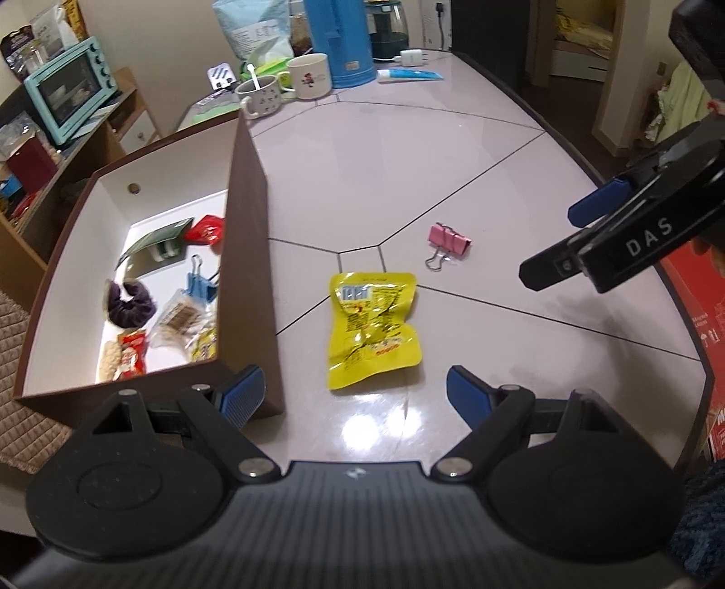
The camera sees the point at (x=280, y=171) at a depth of 46.5 centimeters.
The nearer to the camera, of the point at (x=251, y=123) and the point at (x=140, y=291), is the point at (x=140, y=291).
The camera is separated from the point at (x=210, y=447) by 6.5 centimeters.
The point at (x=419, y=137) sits 47.5 centimeters from the camera.
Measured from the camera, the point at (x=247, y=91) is 57.3 centimeters away.
